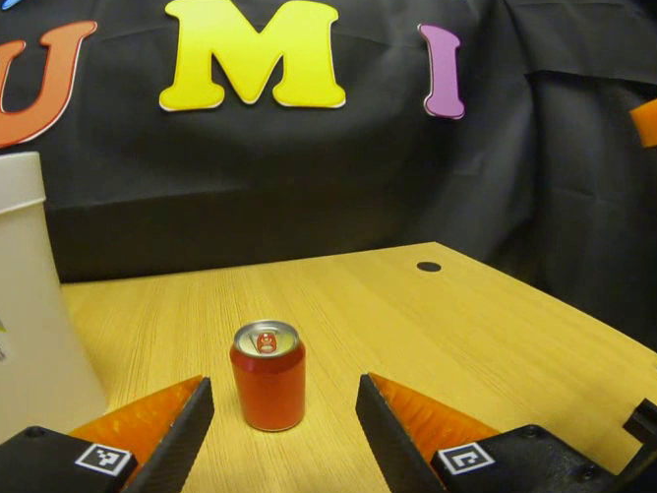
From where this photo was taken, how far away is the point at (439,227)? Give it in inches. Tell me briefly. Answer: Looks like 30.4 inches.
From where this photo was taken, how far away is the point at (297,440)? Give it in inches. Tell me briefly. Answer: Looks like 8.9 inches.
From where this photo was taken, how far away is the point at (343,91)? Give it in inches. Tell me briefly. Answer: Looks like 21.6 inches.
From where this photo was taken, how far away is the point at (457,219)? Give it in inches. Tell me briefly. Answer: Looks like 30.6 inches.
